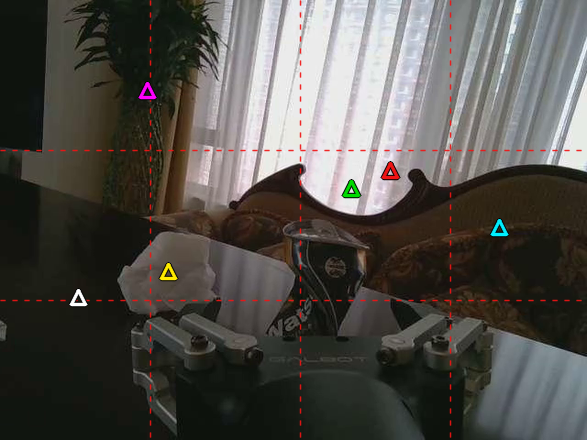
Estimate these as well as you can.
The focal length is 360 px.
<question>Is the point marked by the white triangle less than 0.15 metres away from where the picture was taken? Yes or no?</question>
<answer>No</answer>
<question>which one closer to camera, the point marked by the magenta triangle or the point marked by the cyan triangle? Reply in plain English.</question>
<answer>Should be the point marked by the cyan triangle.</answer>
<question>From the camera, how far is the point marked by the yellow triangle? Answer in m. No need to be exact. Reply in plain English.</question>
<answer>Depth: 0.3 metres.</answer>
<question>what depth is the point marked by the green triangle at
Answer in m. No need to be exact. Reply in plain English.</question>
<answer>It's roughly 2.3 metres from the lens.</answer>
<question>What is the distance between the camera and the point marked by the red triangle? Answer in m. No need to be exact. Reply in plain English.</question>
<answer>2.2 metres.</answer>
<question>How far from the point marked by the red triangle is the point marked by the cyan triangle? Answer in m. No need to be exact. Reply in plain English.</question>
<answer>About 1.0 metres apart.</answer>
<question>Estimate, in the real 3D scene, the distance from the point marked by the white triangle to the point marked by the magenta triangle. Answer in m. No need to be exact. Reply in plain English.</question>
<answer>Straight line: 1.9 metres.</answer>
